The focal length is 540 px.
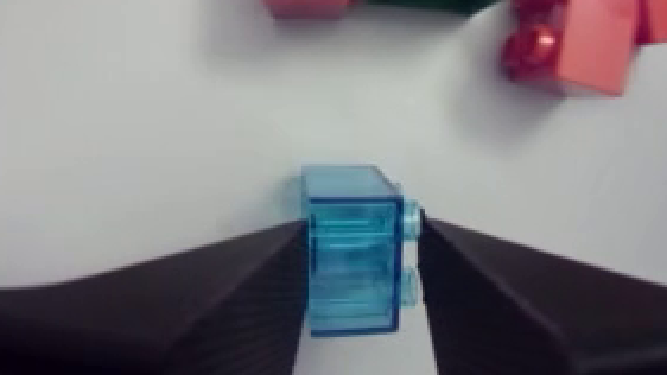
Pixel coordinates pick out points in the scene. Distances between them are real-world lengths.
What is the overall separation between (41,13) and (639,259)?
19.7 cm

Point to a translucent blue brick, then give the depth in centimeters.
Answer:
(352, 252), 11.2 centimeters

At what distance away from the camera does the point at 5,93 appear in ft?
0.450

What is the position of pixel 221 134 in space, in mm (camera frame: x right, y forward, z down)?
(-30, 141, -14)

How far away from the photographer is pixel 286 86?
0.458 feet

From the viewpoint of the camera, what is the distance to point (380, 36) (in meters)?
0.138

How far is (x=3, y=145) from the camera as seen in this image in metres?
0.140

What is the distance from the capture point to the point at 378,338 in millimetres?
151

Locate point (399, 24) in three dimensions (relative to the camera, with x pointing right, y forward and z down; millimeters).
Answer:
(18, 138, -43)

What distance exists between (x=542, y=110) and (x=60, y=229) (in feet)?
0.469

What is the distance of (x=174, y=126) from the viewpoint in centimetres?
14.0

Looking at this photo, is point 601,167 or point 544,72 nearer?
point 544,72

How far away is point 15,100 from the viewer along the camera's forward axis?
0.138 meters

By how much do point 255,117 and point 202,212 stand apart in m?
0.030

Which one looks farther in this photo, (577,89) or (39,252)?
(39,252)

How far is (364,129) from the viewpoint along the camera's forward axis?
0.465ft
